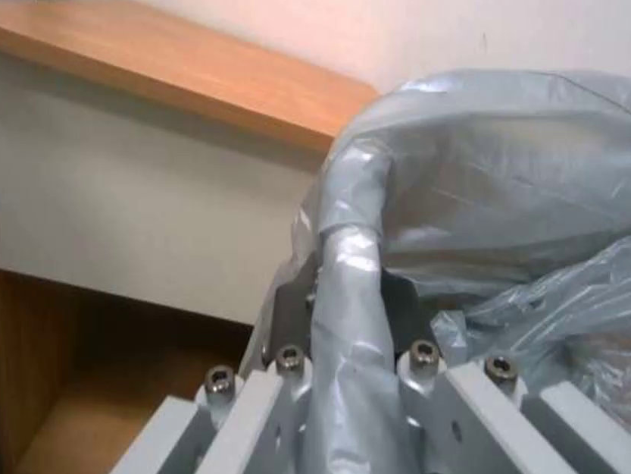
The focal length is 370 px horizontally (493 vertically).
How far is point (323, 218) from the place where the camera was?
0.141 meters

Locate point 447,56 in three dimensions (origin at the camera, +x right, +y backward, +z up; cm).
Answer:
(22.2, -63.0, 22.8)

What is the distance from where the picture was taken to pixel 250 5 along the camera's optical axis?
574 millimetres

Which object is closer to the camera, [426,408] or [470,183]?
[426,408]

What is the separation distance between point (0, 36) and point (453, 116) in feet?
1.000

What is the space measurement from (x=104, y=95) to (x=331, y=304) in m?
0.262

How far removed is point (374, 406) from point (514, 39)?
683 millimetres

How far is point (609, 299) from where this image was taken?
0.553ft

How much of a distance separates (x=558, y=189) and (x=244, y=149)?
8.98 inches

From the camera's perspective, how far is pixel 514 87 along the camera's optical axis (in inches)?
6.21

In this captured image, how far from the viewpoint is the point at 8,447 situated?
1.328 feet

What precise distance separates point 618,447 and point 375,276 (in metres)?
0.069

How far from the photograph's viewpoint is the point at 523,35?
63.0cm

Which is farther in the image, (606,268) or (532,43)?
(532,43)

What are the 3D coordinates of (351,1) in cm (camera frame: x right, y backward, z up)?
(5.7, -58.7, 27.6)

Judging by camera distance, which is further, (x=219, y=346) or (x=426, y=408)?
(x=219, y=346)

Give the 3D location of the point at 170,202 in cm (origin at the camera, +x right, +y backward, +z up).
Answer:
(-12.7, -32.4, 2.3)

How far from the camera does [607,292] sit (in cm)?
16.9

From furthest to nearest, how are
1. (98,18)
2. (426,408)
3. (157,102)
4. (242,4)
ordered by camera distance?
(242,4) → (98,18) → (157,102) → (426,408)

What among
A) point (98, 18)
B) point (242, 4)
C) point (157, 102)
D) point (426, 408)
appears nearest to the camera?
point (426, 408)

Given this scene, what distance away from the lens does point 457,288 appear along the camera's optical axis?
0.181 m

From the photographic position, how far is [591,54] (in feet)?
2.135

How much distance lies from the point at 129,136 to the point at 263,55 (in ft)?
0.855
